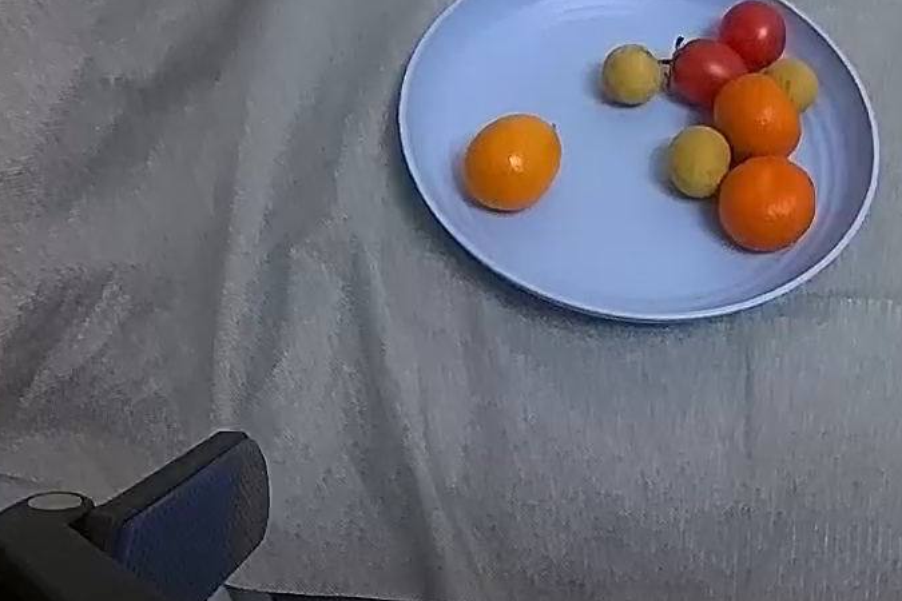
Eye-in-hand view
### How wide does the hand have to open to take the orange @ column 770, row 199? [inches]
Looks like 1.4 inches.

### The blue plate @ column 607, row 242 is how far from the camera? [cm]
Roughly 37.7 centimetres.

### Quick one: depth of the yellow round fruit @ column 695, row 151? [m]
Somewhere near 0.381 metres.

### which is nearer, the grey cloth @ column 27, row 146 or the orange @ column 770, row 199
the grey cloth

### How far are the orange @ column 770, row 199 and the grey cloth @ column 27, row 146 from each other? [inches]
I get 10.1 inches.

